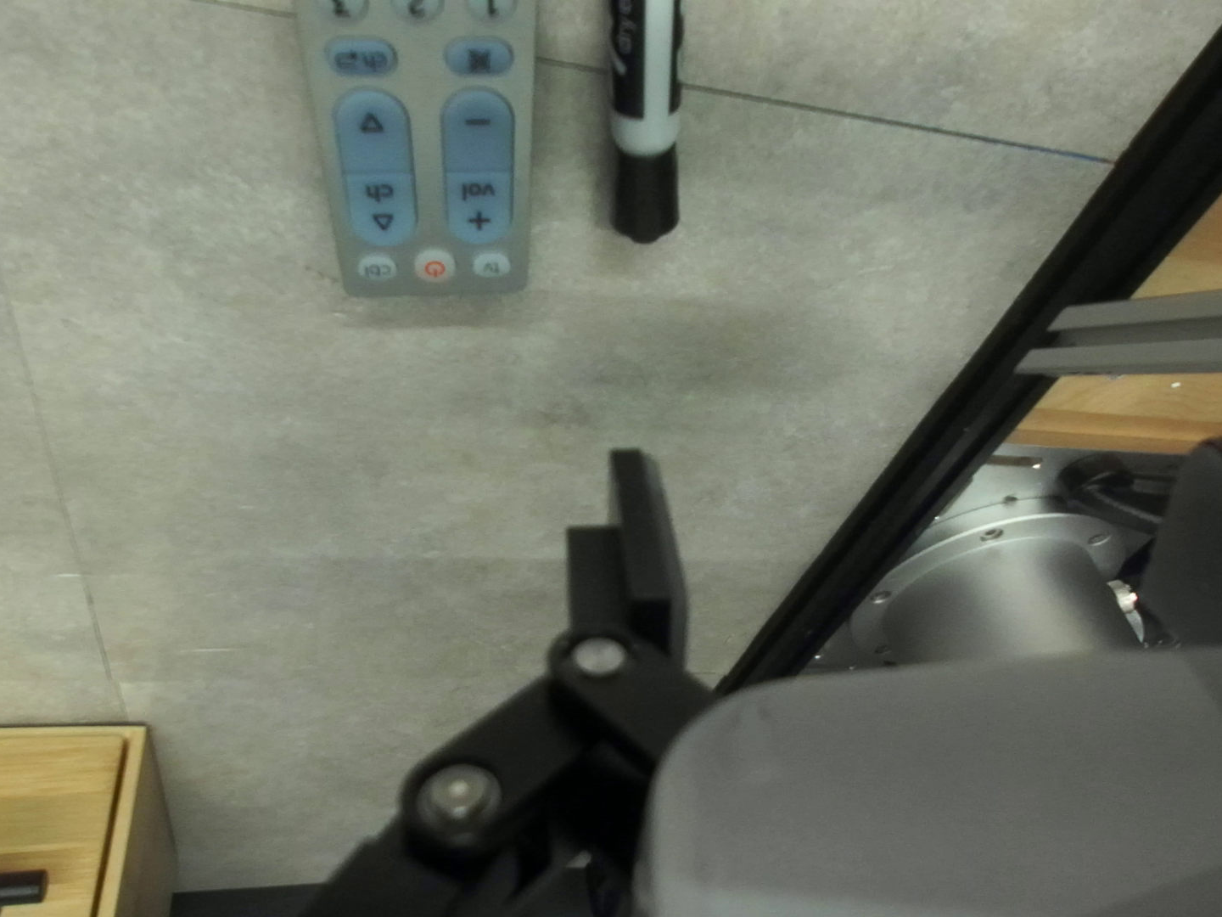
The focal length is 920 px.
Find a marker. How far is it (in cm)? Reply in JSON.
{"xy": [645, 120], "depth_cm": 20.8}
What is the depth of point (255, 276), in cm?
24.9
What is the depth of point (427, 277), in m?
0.231
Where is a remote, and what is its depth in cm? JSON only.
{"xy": [427, 170], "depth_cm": 20.6}
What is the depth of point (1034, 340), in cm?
28.5
